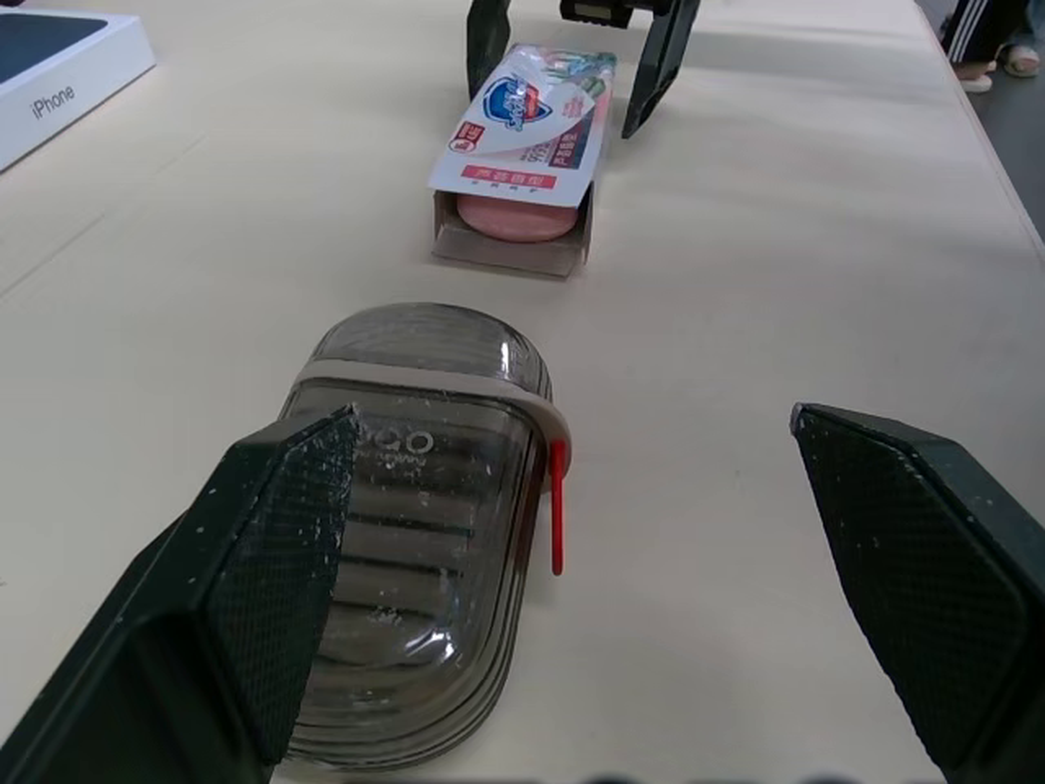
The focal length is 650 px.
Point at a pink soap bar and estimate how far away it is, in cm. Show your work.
Pixel: (521, 218)
Edge pixels: (459, 214), (571, 228)
Size in the image = sqrt((571 - 459)^2 + (228 - 214)^2) = 113 px
Physical size: about 4.3 cm
Distance = focal length * physical size / size in the image = 650 * 4.3 / 113 = 24.7 cm
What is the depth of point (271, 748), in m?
0.067
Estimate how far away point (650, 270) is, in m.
0.247
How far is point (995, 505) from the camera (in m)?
0.065
